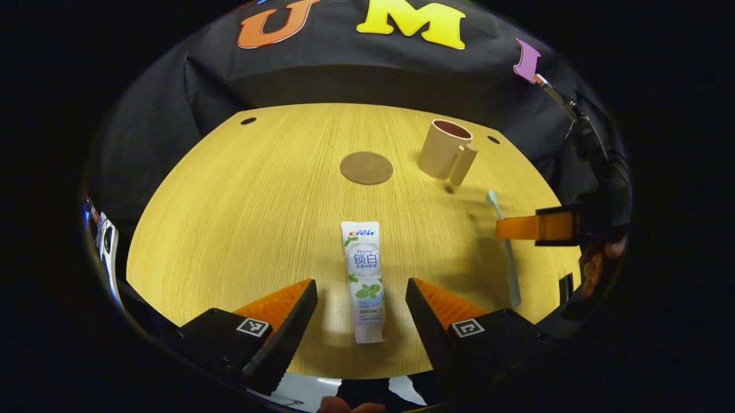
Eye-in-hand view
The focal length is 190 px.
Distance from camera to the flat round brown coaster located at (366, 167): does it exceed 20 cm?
Yes
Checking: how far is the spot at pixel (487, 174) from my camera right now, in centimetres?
Approximately 34.3 cm.
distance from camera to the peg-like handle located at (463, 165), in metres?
0.236 m from the camera.
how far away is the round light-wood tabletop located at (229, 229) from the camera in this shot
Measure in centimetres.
I'd say 20.9 cm.
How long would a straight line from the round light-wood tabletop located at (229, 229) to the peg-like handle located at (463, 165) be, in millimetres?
Just about 356 mm.
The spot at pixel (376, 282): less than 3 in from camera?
No
